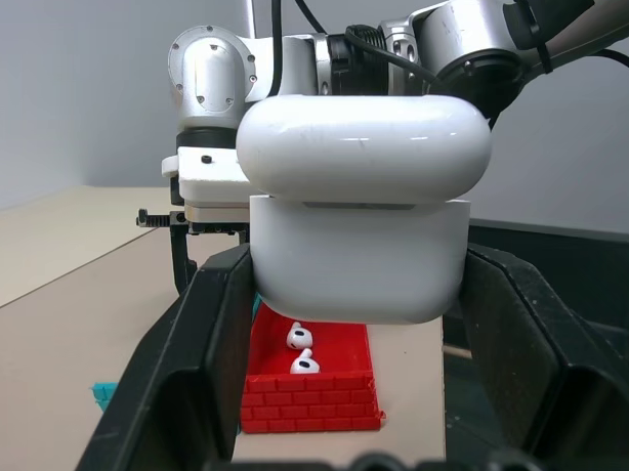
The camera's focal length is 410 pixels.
Q1. What is the Euclidean distance between the surface at (369, 67) and the surface at (226, 280), in inches? Leave out the unit.
A1. 9.5

Q2. How much greater is the camera distance to the surface at (70, 429) than to the surface at (471, 331), in inches? Leave out the unit.
A2. 5.0

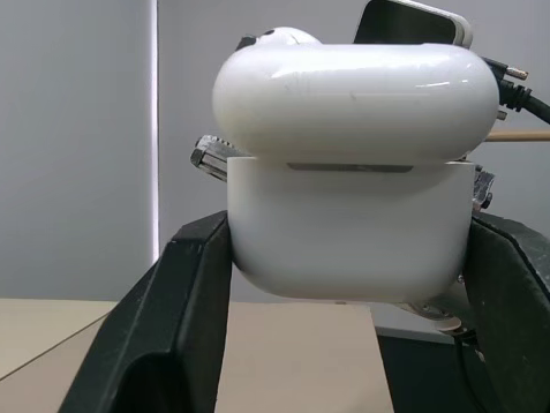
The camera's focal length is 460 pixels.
Q3. What is the Euclidean distance between the surface at (393, 82) and the surface at (330, 194), in inches? Leave out the unit.
A3. 1.0

Q4. How much greater is the camera distance to the surface at (444, 39) than to the surface at (393, 82), in inches? Leave out the unit.
A4. 4.1

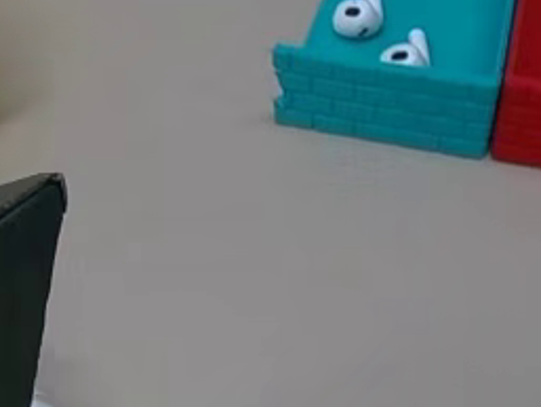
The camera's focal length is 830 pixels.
Q5. What is the Euclidean distance between the surface at (428, 129) and the surface at (348, 302), in inches? Leave out the unit.
A5. 2.6

Q6. How much greater is the camera distance to the surface at (85, 39) than to the surface at (348, 302), in inches? Leave out the unit.
A6. 3.1

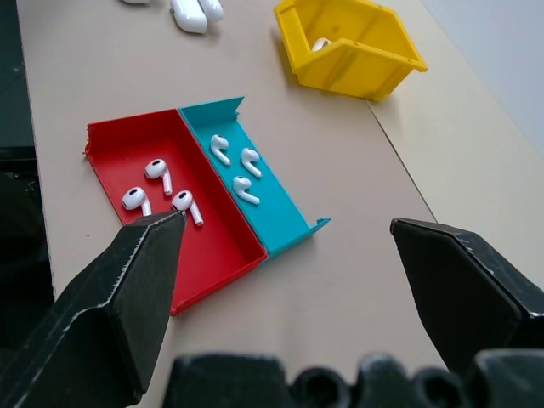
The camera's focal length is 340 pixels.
Q7. What is the Euclidean distance between the surface at (223, 221) and the surface at (65, 99), in inches? Leave out the unit.
A7. 6.6

